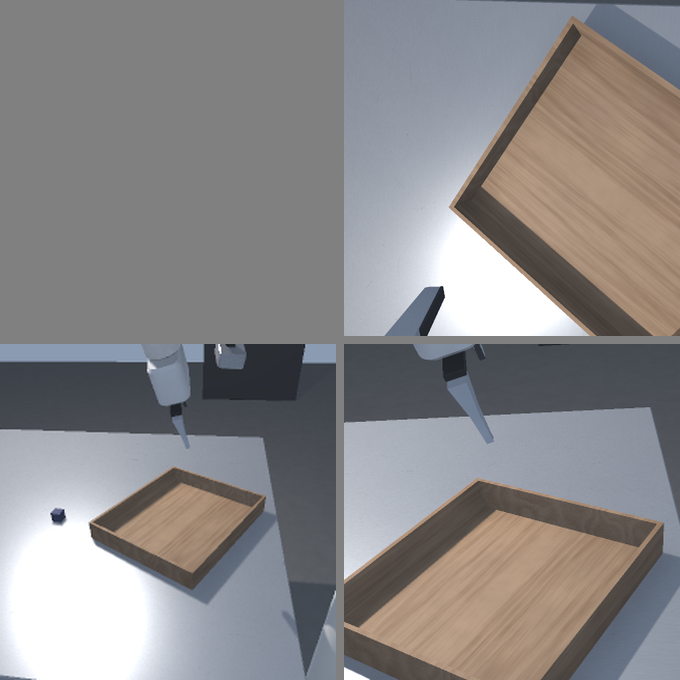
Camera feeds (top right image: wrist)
Prompt: Is the tray right of the gripper or left of it?
Options: right | left
Response: right

Prompt: After going 100 millimetres forward, am I still short of the tray?
Options: No | Yes
Response: Yes

